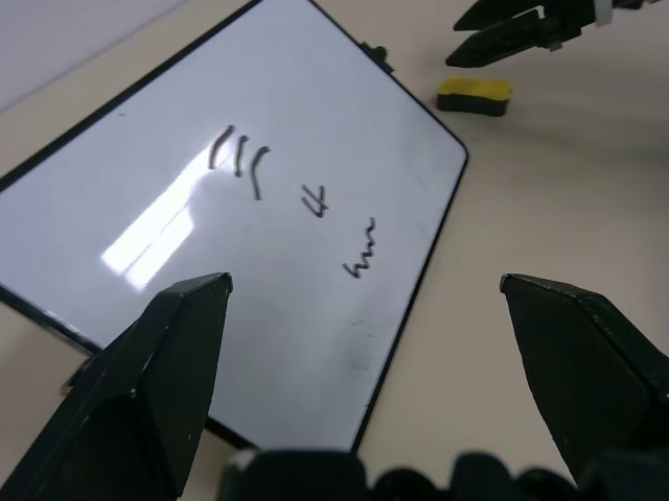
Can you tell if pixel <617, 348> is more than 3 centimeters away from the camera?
yes
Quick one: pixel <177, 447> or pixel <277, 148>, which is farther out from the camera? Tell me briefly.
That would be pixel <277, 148>.
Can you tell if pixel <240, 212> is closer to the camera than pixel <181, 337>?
no
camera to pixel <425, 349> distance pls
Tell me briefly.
Roughly 20.6 centimeters from the viewpoint.
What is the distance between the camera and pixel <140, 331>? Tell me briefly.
Looks like 6.7 centimeters.
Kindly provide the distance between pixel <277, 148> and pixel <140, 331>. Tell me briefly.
They're about 13.7 centimeters apart.
